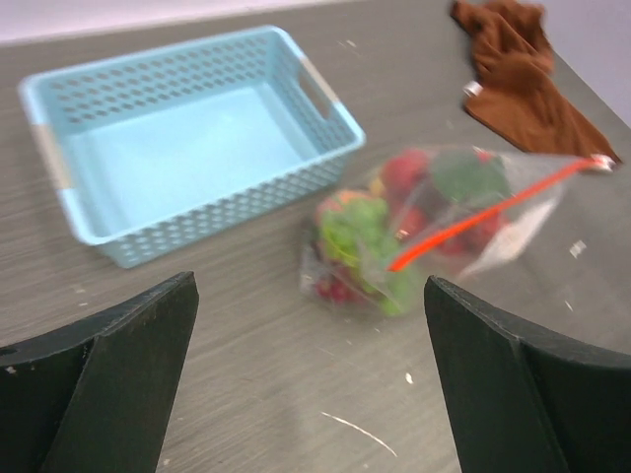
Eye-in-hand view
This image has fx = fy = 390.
### Depth ordering question: pixel <491, 325> in front of pixel <123, 40> relative to the camera? Answer in JSON.
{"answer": true}

### between pixel <21, 295> and pixel <494, 262> which is further from camera
Answer in JSON.
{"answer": "pixel <21, 295>"}

### What's the depth of pixel <253, 151> in this frame? (Unit: m) Answer in JSON.
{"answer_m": 0.491}

### is pixel <362, 369> closer than 0.2 m to the camera
Answer in JSON.
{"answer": false}

### Less than 0.8 m between the lens and pixel <220, 425>? Answer in JSON.
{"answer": true}

